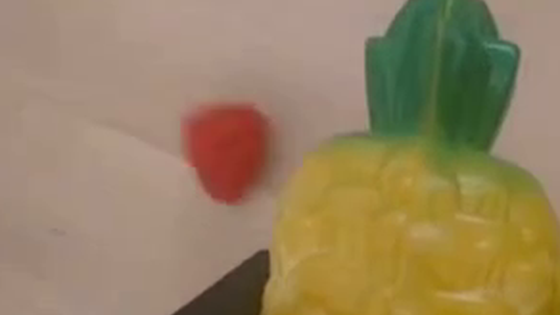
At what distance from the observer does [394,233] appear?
3.20 inches

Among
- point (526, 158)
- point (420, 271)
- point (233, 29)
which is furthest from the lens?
point (233, 29)

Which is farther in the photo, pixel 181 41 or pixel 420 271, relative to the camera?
pixel 181 41

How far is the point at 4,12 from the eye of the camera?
20.6cm

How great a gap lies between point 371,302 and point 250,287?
1.6 cm

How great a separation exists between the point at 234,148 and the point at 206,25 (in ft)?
0.140

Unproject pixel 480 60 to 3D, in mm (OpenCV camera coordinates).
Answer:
(31, -15, 93)

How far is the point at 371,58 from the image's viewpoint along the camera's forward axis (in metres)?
0.105

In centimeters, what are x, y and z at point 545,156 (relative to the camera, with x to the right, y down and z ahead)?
(7.5, 0.0, 16.8)

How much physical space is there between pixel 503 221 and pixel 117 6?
0.151m

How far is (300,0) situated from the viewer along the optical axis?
0.611ft

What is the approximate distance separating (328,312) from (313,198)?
1.7cm

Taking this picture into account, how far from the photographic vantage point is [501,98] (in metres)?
0.094

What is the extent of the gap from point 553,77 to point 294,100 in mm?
75

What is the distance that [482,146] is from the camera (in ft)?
0.305

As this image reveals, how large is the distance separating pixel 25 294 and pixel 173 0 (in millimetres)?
99

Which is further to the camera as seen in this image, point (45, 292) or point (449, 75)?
point (45, 292)

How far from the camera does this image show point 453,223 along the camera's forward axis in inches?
3.15

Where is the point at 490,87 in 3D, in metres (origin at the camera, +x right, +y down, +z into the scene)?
(0.033, -0.011, 0.093)

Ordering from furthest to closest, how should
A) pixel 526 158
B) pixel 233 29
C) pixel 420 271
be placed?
1. pixel 233 29
2. pixel 526 158
3. pixel 420 271

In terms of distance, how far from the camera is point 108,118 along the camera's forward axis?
0.645ft

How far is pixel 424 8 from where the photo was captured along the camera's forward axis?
98 millimetres

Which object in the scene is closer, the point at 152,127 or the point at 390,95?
the point at 390,95
